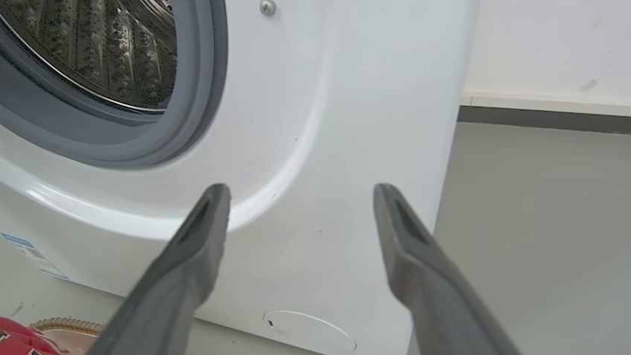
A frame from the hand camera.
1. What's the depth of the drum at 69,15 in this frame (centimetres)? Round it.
54 centimetres
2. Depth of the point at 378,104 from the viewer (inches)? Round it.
8 inches
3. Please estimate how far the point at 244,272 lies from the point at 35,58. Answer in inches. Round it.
13 inches
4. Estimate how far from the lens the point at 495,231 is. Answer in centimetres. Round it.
63 centimetres
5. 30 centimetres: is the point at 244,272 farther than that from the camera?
yes
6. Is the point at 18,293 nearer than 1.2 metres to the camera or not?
yes
